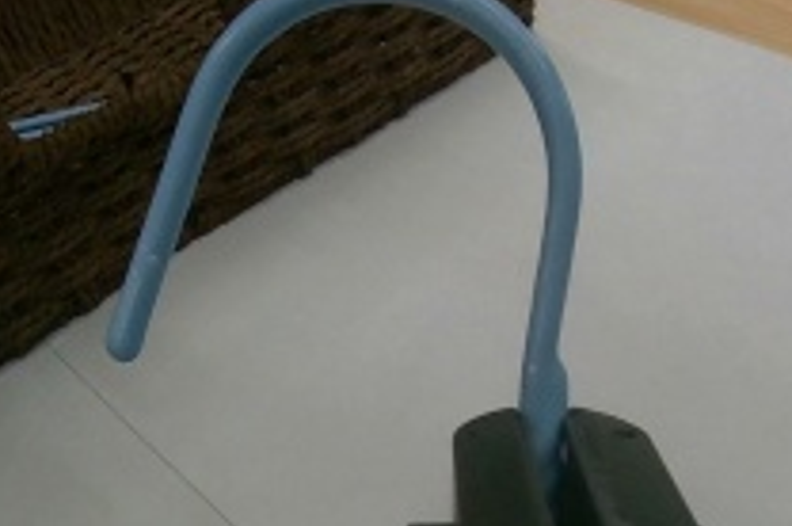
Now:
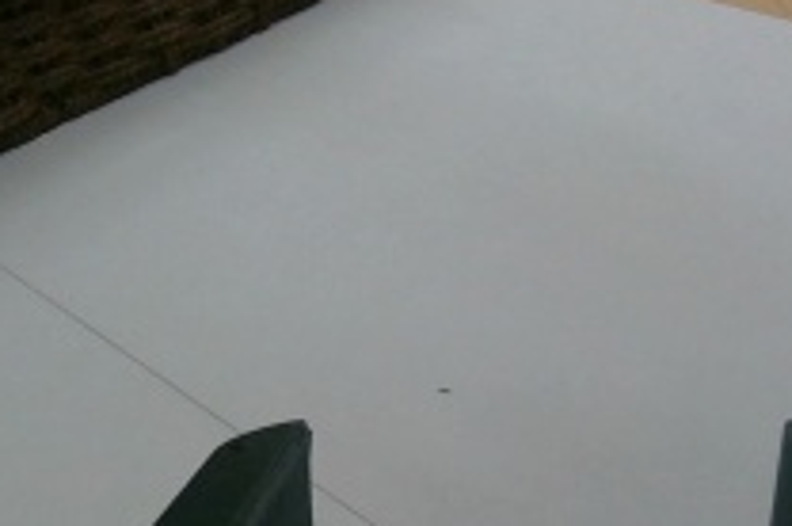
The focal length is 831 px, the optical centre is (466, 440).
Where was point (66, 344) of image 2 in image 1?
out of view
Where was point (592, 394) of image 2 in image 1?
out of view
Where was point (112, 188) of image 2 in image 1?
[254, 335]
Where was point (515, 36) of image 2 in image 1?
[685, 138]
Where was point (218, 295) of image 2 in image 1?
[381, 498]
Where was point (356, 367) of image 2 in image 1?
out of view
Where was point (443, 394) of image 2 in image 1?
out of view
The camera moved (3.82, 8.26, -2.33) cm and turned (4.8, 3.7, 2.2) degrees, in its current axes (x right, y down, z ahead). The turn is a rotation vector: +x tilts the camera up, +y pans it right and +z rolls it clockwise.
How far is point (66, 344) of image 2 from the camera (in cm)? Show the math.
Match in image 1: out of view, so can't triangulate
Estimated depth ≈ 24.6 cm
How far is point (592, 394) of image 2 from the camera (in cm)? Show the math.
Match in image 1: out of view, so can't triangulate
Estimated depth ≈ 22.0 cm
